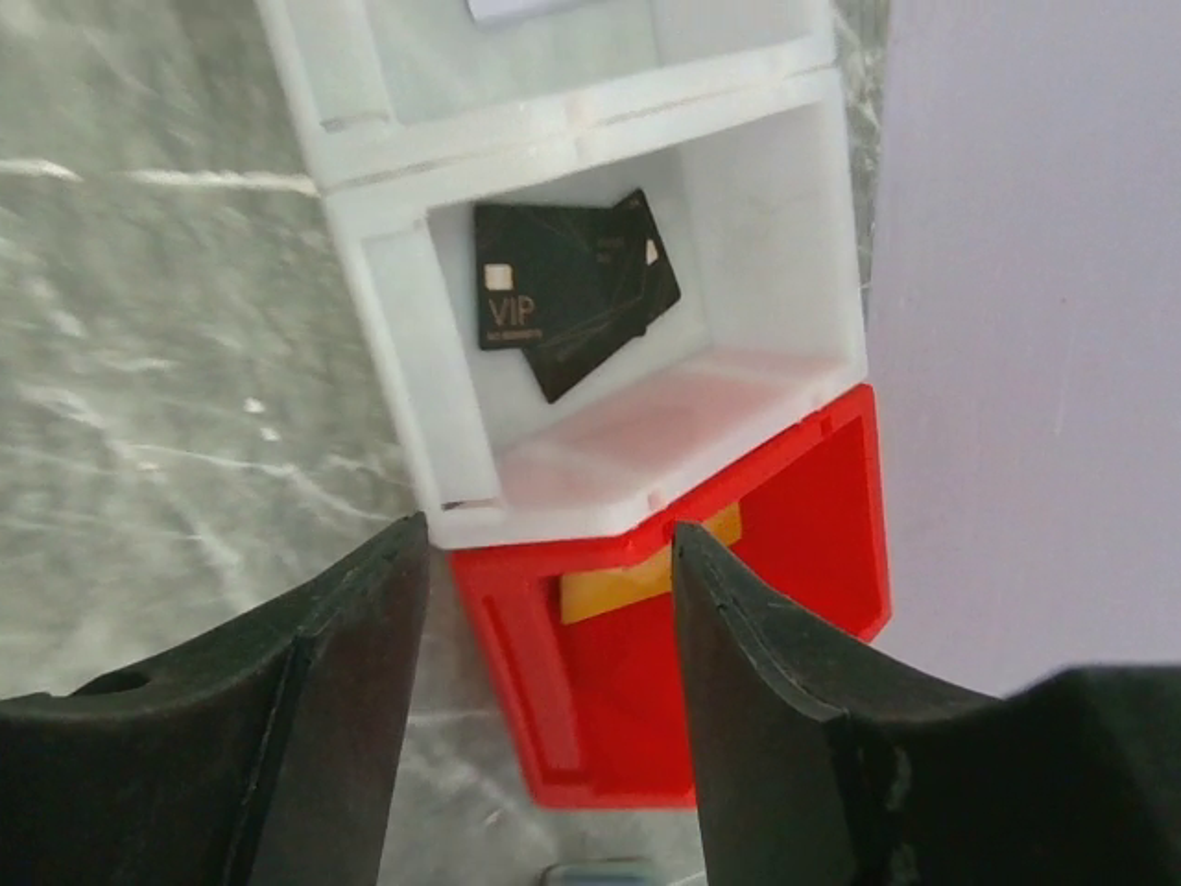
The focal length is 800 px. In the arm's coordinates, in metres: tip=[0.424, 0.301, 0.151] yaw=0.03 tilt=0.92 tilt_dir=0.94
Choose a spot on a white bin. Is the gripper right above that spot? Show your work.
White bin: at (587, 102)
Spot straight below the gripper: (280, 429)
Offset right in the picture ≈ 0.065 m
Offset up in the picture ≈ 0.096 m
Picture right, in the arm's axes = (cos(yaw), sin(yaw)) = (cos(0.03), sin(0.03)) = (1.000, 0.030)
Picture up, in the arm's axes = (-sin(yaw), cos(yaw)) = (-0.030, 1.000)
Move = offset right × picture right + offset up × picture up = 0.065 × (1.000, 0.030) + 0.096 × (-0.030, 1.000) = (0.062, 0.098) m
Target = tip + move = (0.424, 0.301) + (0.062, 0.098) = (0.486, 0.399) m
Length of the move = √(0.062² + 0.098²) = 0.116 m
Lined up (within 0.02 m)? 0.116 ≥ 0.02, so no
